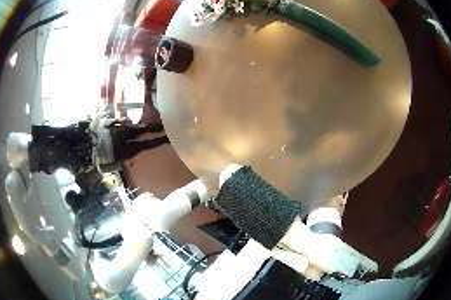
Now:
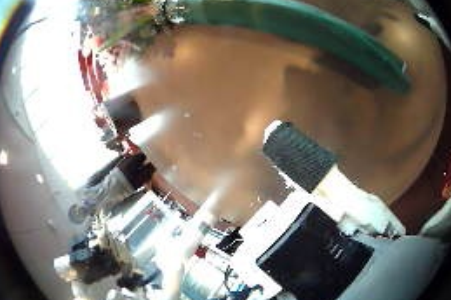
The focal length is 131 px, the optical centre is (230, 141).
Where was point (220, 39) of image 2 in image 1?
[298, 30]
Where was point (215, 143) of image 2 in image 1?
[265, 88]
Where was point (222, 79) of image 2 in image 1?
[291, 47]
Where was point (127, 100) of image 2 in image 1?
[189, 48]
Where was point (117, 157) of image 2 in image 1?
[113, 120]
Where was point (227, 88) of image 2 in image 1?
[293, 52]
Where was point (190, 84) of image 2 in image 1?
[267, 46]
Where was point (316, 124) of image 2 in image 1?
[338, 80]
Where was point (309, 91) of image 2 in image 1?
[336, 63]
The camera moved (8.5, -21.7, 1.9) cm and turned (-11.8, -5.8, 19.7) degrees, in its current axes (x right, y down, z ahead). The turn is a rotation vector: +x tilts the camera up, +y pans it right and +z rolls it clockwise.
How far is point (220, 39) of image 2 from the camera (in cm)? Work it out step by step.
Match in image 1: (298, 30)
Lens distortion: too large to triangulate
Depth by eye ≈ 13.1 cm
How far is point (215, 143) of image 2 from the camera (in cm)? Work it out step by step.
Match in image 1: (265, 88)
Lens distortion: small
With the camera's turn undone = (265, 88) rotated by (11.8, 5.8, -19.7) degrees = (256, 38)
Parallax in y = 38 - 143 = -105 px
Pixels from centre = 38 - 141 = -103 px
Depth = (focal length * move down - pixels from centre * move ahead) / parallax = (131 * (-21.7) - (-103) * 1.9) / (-105) = (-2842.7 - (-195.7)) / (-105) = -2647 / (-105) = 25.2 cm
